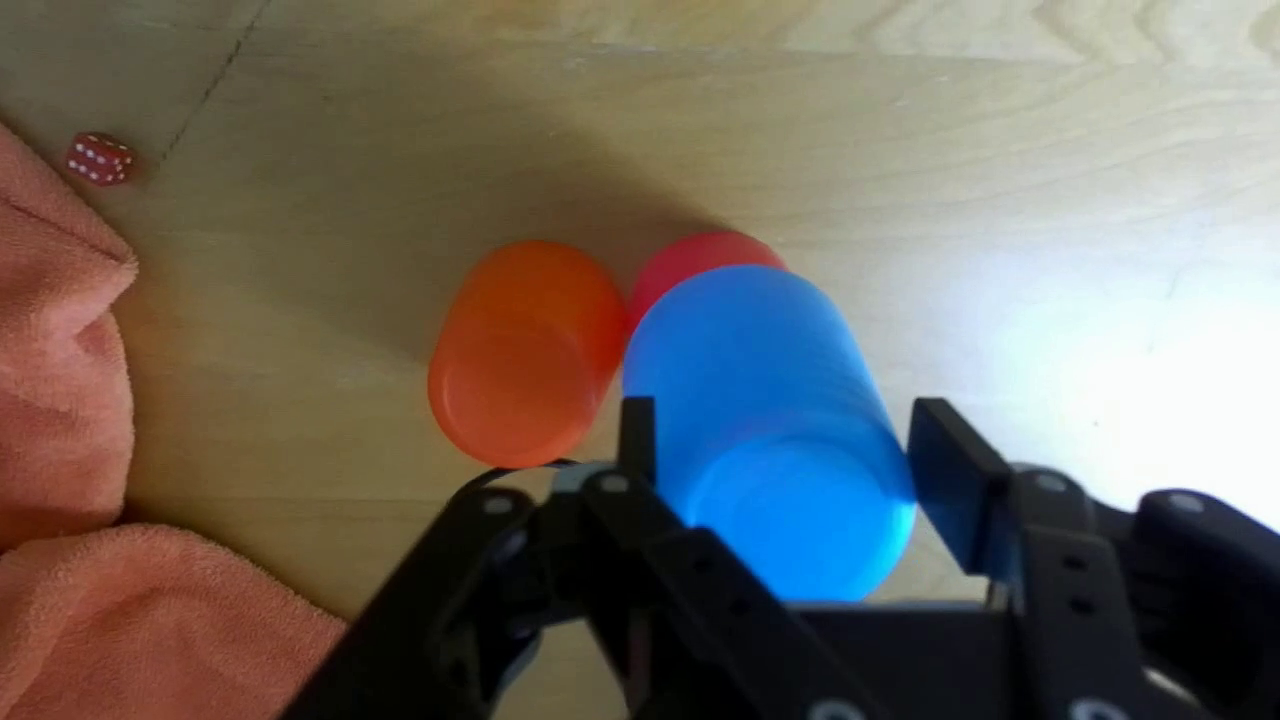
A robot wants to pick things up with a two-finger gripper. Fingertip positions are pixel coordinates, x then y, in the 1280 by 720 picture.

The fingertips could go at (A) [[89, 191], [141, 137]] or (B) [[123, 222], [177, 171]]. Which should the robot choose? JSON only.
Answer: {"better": "A", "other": "misses"}

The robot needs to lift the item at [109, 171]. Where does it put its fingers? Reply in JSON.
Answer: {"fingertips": [[61, 134], [156, 182]]}

